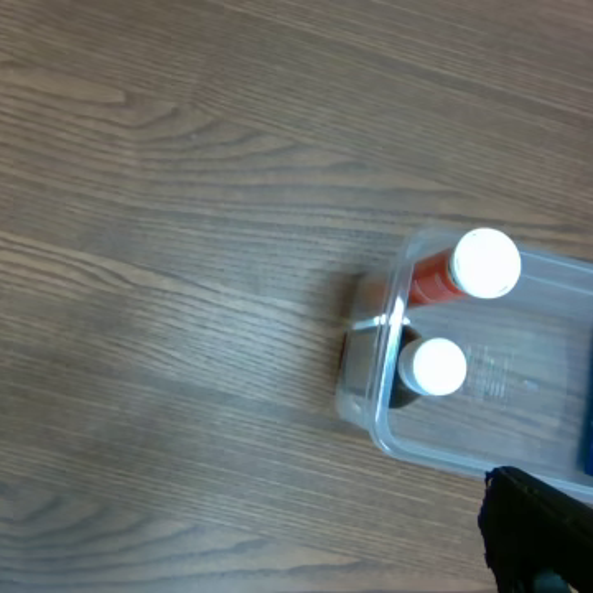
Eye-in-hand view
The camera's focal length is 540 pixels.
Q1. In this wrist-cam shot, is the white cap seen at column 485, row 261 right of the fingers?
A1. Yes.

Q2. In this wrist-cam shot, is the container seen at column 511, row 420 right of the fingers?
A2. Yes.

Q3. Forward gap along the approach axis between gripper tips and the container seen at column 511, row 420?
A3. About 25 centimeters.

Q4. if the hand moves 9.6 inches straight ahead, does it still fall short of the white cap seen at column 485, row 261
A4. No.

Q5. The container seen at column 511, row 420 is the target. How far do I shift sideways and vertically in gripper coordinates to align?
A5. Right 22 centimeters, then down 19 centimeters.

